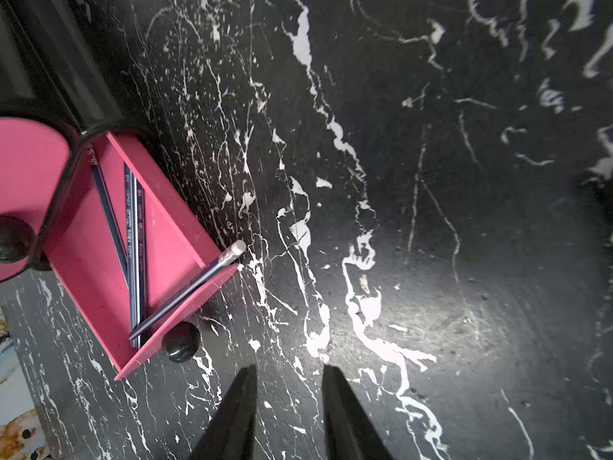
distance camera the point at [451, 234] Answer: around 141 mm
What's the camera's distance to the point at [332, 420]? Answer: around 81 mm
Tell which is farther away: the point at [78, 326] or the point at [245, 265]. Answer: the point at [78, 326]
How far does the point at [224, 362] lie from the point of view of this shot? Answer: around 226 mm
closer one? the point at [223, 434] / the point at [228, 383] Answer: the point at [223, 434]
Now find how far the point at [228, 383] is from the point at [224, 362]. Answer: around 19 mm
